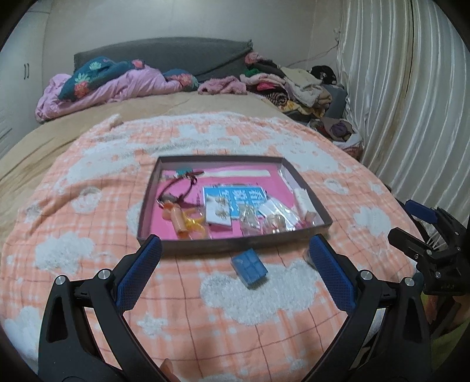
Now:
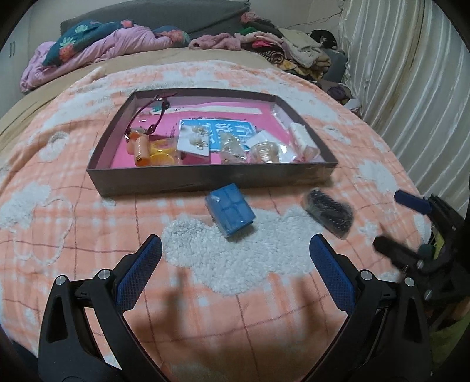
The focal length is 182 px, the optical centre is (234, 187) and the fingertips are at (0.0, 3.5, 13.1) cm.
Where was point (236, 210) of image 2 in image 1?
[254, 268]
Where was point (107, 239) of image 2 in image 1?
[157, 289]
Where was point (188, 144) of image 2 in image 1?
[214, 215]
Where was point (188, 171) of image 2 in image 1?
[217, 241]
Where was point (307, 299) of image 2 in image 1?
[306, 327]
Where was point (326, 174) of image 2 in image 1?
[324, 230]
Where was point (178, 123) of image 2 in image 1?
[202, 191]
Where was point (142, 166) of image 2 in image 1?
[183, 238]
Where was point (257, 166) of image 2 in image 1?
[269, 235]
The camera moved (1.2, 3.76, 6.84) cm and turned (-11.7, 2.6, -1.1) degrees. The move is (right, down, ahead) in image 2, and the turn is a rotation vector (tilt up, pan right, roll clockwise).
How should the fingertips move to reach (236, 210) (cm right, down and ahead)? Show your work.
Match in image 1: (254, 268)
Lens distortion: too large to triangulate
Depth by eye ~ 16.5 cm
Right of the camera = (x - centre x) * depth / focal length = (236 - 234) * 16.5 / 182 = 0.2 cm
Down from the camera = (y - centre y) * depth / focal length = (210 - 187) * 16.5 / 182 = 2.1 cm
From the fingertips = (right, down, depth) - fingertips = (0.2, 2.1, 16.5) - (0.0, 3.5, 13.1) = (0.2, -1.4, 3.4) cm
If I closed now, would that point be between the fingertips? no
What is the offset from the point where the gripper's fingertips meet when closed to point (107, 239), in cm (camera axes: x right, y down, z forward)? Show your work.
Match in image 1: (157, 289)
Lens distortion: too large to triangulate
Depth by eye ~ 13.6 cm
Right of the camera ~ -12.0 cm
Down from the camera ~ 4.9 cm
From the fingertips = (right, down, depth) - fingertips = (-12.0, 4.9, 13.6) - (0.0, 3.5, 13.1) = (-12.0, 1.4, 0.5) cm
If I closed now, would that point be between the fingertips? no
